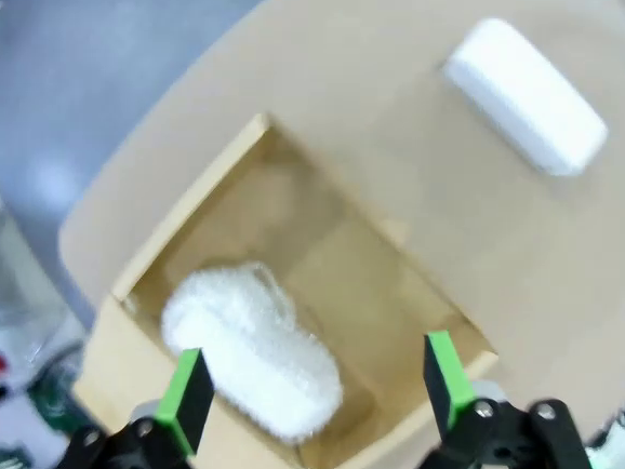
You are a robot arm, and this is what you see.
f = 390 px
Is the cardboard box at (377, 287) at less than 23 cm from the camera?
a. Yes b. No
b

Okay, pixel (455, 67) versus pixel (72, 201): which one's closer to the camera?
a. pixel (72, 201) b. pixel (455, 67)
b

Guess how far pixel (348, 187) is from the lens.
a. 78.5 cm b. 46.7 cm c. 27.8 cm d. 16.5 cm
c

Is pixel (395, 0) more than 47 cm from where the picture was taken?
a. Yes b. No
b

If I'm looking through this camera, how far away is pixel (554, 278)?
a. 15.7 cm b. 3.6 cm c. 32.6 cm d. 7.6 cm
c

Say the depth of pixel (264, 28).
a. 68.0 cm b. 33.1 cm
b

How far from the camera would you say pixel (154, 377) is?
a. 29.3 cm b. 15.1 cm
a

